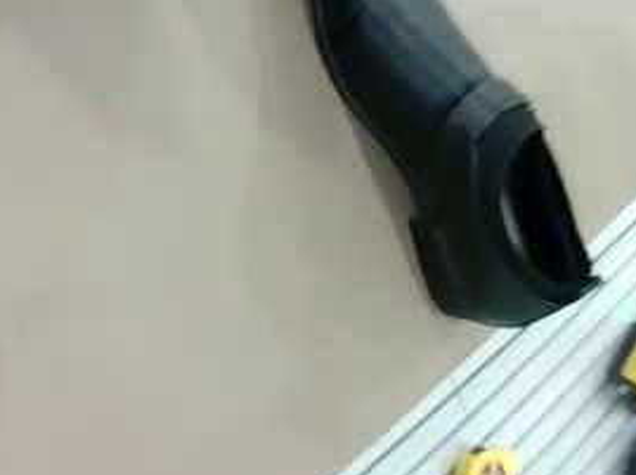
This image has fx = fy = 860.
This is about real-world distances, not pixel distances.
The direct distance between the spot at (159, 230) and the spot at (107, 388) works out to 8.4 centimetres.
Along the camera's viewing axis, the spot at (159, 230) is 42.7 centimetres out.
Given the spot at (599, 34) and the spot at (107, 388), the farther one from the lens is the spot at (599, 34).
